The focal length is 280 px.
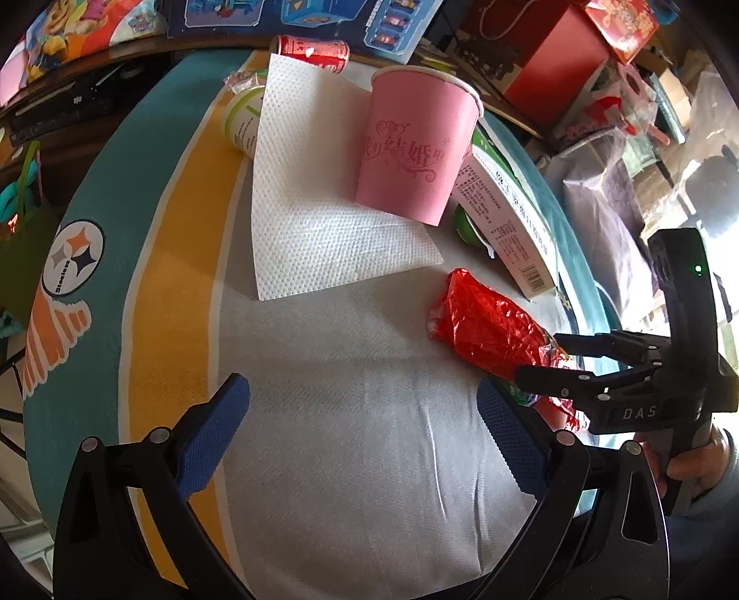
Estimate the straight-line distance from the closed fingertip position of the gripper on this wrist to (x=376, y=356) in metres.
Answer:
0.03

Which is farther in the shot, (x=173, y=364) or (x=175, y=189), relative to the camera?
(x=175, y=189)

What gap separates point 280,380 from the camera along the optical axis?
0.13 m

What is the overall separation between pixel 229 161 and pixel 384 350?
174 mm

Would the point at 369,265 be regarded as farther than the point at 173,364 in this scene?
Yes

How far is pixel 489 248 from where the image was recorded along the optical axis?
0.20 m

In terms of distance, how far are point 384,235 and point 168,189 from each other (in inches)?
6.21

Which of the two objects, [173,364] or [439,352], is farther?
[439,352]

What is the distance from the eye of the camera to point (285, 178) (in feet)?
0.45

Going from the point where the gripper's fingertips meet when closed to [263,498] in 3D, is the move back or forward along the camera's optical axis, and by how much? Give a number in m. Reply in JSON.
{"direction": "back", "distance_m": 0.025}

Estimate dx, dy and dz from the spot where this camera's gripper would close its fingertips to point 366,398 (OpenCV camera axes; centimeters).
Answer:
(0.3, 1.8, 1.4)

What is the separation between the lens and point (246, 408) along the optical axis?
0.331ft

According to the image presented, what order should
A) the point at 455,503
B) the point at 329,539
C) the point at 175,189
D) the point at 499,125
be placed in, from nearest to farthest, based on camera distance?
the point at 329,539 < the point at 455,503 < the point at 175,189 < the point at 499,125

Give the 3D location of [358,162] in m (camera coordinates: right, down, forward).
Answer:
(-0.002, -0.085, 0.161)

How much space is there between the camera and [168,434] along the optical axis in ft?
0.20

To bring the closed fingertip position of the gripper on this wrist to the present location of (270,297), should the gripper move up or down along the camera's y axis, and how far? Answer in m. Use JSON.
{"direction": "up", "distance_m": 0.036}

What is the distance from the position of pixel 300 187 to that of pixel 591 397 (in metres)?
0.18

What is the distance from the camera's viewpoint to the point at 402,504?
124mm

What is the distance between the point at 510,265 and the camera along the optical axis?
0.21 m

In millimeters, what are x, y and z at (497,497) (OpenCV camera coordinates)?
(91, 133, 140)

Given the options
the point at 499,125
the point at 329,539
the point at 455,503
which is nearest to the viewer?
the point at 329,539

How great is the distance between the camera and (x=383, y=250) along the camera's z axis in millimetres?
188

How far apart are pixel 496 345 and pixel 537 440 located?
0.10 metres

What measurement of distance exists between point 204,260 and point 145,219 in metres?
0.06

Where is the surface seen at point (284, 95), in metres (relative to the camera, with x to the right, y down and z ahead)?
(-0.039, -0.105, 0.114)

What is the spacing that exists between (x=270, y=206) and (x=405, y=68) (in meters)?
0.10

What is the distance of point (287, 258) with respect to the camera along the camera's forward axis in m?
0.15
